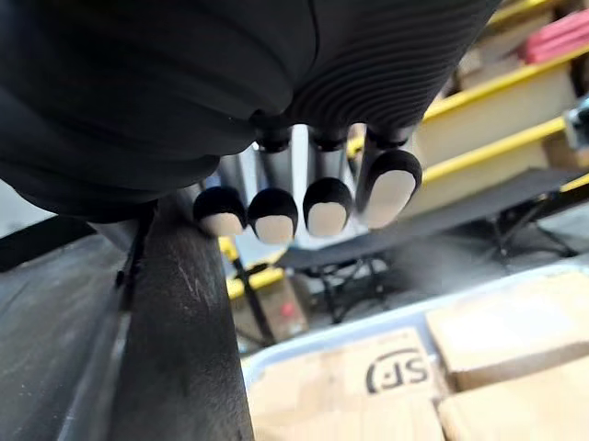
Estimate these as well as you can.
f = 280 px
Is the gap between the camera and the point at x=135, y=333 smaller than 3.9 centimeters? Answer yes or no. No.
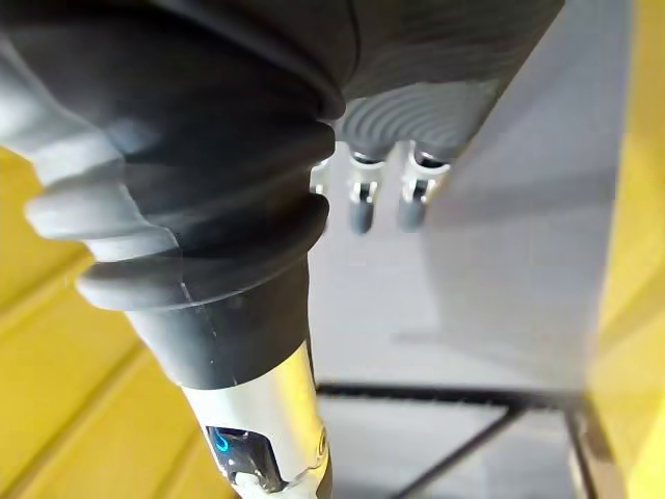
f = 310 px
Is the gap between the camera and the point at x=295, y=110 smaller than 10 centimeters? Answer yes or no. Yes.
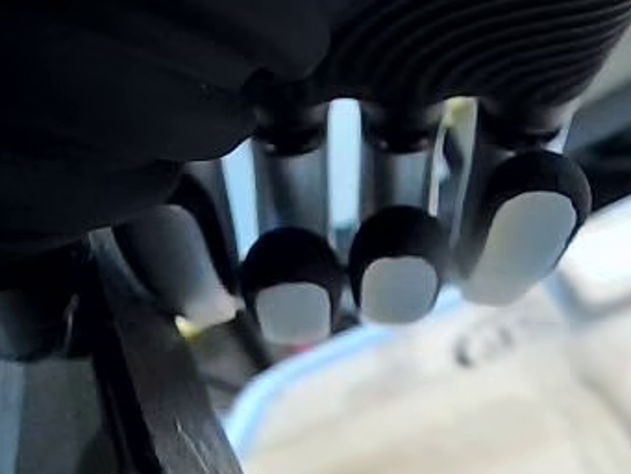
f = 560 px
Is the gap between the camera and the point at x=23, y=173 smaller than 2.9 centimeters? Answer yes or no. No.
